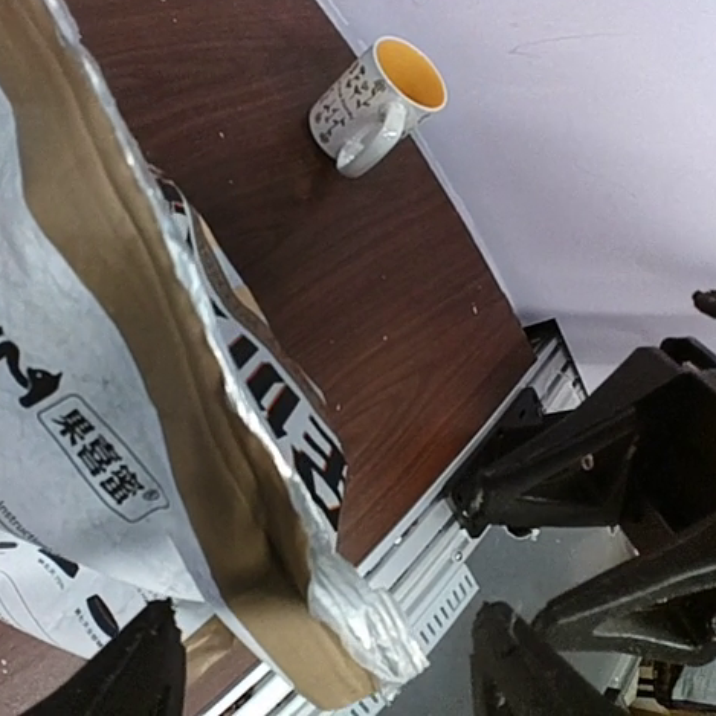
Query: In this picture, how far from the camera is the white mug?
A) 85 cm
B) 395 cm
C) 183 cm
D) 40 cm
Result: D
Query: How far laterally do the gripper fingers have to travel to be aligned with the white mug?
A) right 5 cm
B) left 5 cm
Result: A
